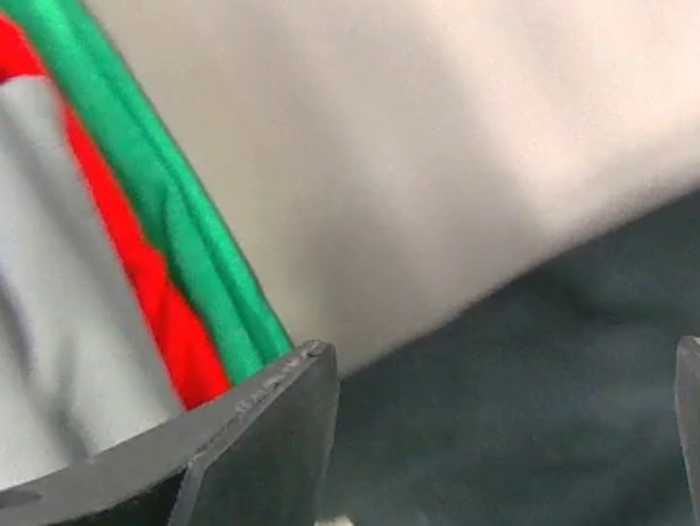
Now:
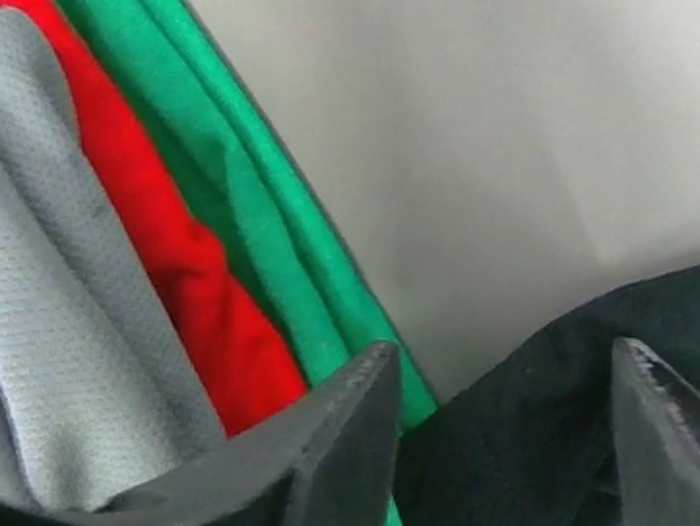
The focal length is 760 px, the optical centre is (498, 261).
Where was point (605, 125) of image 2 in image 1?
[435, 173]
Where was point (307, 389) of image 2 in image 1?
[220, 363]
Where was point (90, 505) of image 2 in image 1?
[79, 405]
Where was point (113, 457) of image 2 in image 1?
[100, 370]
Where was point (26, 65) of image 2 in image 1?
[48, 112]
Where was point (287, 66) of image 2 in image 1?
[216, 136]
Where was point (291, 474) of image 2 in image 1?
on the gripper
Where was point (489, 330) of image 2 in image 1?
[356, 325]
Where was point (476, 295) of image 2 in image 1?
[347, 298]
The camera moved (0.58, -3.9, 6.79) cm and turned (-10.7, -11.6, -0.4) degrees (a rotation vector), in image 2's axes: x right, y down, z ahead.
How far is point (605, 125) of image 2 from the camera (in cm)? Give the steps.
In image 1: (435, 173)
Lens distortion: small
With the camera's turn undone = (435, 173) rotated by (10.7, 11.6, 0.4) degrees = (592, 23)
Shift in y = 23 − 125 = -102 px
Pixels from centre = 23 − 261 = -238 px
Depth = (focal length × move down − pixels from centre × move ahead) ÷ shift = (760 × (-3.9) − (-238) × 6.79) ÷ (-102) = (-2964 − (-1616.02)) ÷ (-102) = -1347.98 ÷ (-102) = 13.2 cm
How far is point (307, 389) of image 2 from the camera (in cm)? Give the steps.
In image 1: (220, 363)
Lens distortion: small
With the camera's turn undone = (220, 363) rotated by (10.7, 11.6, 0.4) degrees = (386, 217)
Shift in y = 217 − 389 = -172 px
Pixels from centre = 217 − 261 = -44 px
Depth = (focal length × move down − pixels from centre × move ahead) ÷ shift = (760 × (-3.9) − (-44) × 6.79) ÷ (-172) = (-2964 − (-298.76)) ÷ (-172) = -2665.24 ÷ (-172) = 15.5 cm
